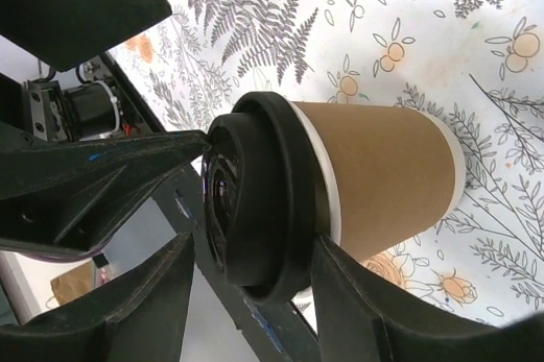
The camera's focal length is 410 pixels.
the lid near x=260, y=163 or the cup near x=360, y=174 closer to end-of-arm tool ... The lid.
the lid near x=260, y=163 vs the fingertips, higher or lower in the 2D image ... Higher.
